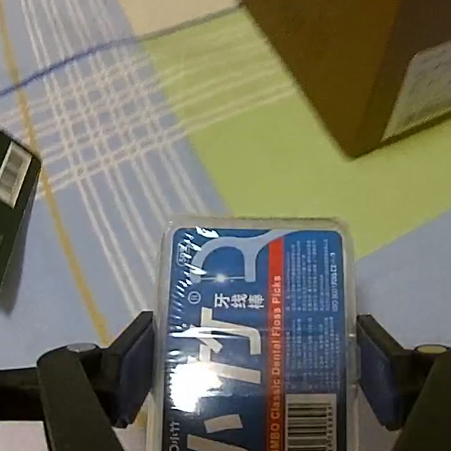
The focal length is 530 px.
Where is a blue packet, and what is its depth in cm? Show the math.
Pixel: (255, 300)
Edge pixels: (157, 343), (352, 346)
Apparent span = √((352 − 157)² + (346 − 343)²) = 195 px
Physical span ≈ 4.6 cm
Distance = focal length × physical span / apparent span = 530 × 4.6 / 195 = 12.5 cm
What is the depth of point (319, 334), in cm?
12.1
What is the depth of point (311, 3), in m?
0.225
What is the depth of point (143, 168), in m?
0.250
